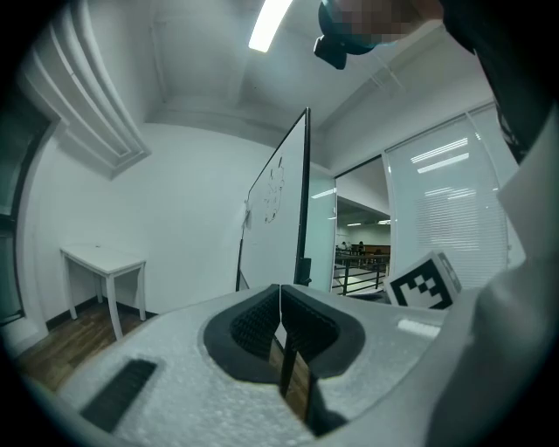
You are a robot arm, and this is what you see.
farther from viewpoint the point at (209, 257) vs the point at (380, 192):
point at (380, 192)
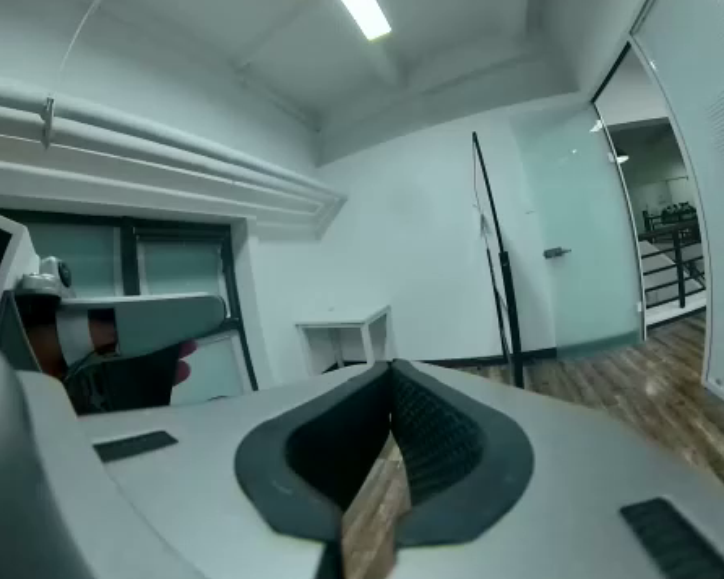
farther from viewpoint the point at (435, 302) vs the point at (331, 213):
point at (331, 213)
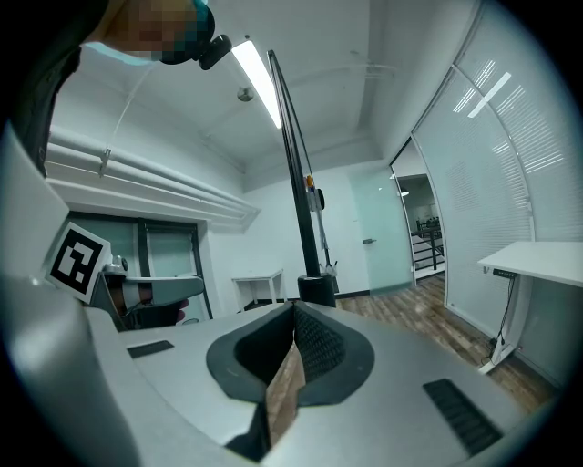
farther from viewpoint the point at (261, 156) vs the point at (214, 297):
point at (261, 156)
